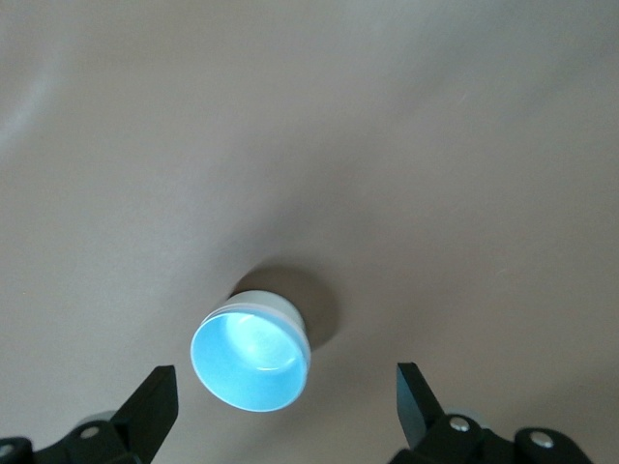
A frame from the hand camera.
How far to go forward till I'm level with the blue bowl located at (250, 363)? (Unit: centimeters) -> ~22.8 cm
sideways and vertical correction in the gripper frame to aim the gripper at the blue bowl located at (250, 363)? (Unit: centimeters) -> 5.4 cm to the left; 10.8 cm down
